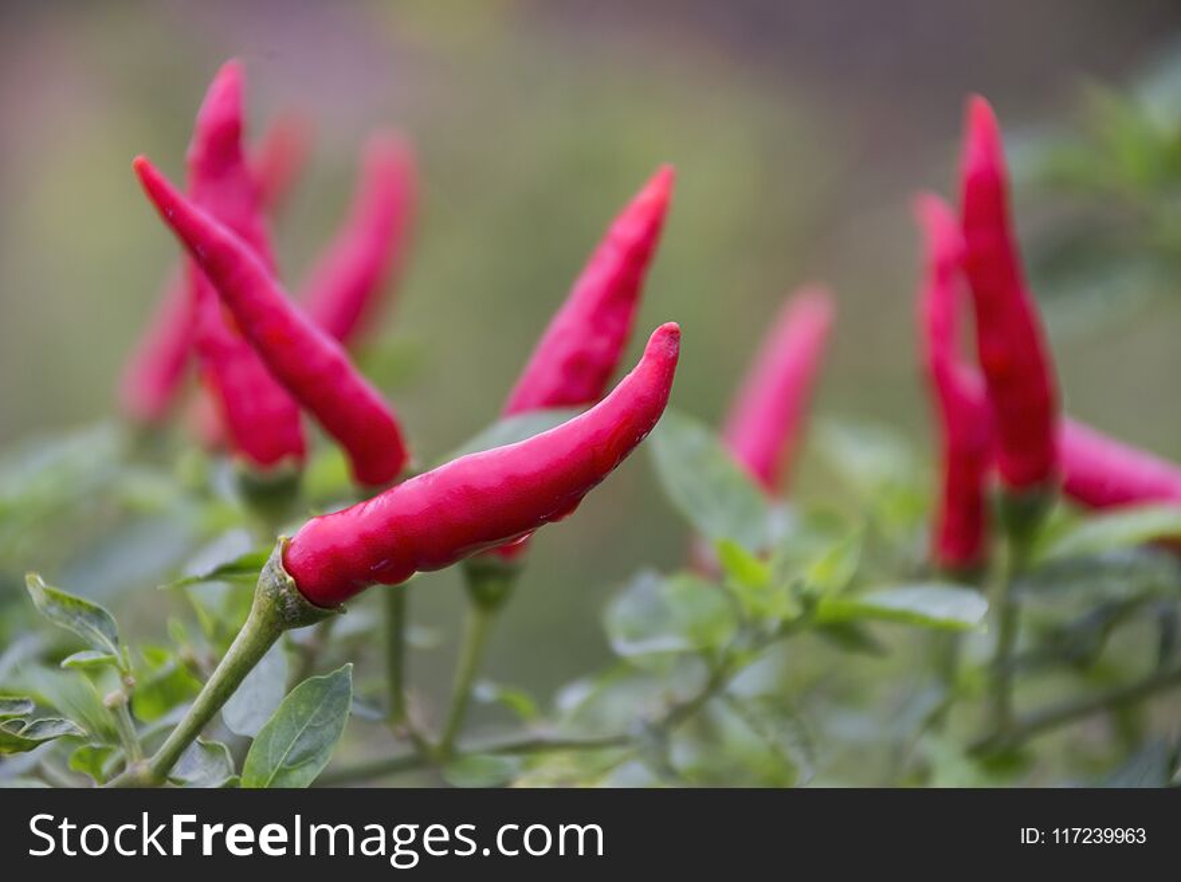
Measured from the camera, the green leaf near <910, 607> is 26.5 cm away.
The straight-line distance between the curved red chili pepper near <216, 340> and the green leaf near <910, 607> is 9.9 cm.
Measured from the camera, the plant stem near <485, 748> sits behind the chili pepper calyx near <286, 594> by 4.3 cm.
